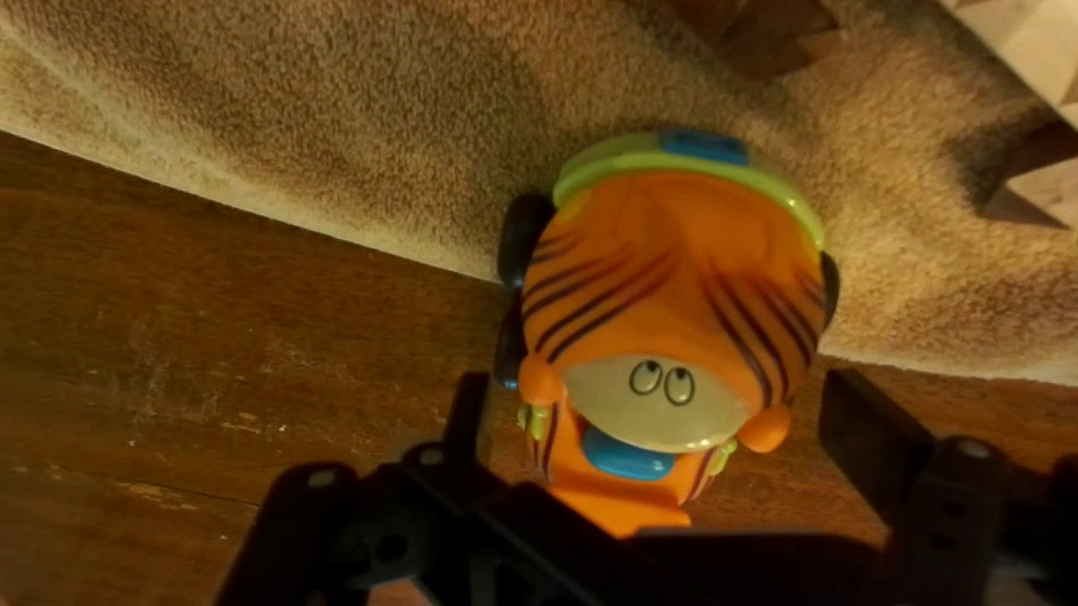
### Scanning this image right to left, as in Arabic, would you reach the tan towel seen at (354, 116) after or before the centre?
after

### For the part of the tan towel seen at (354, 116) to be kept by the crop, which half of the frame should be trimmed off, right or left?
right

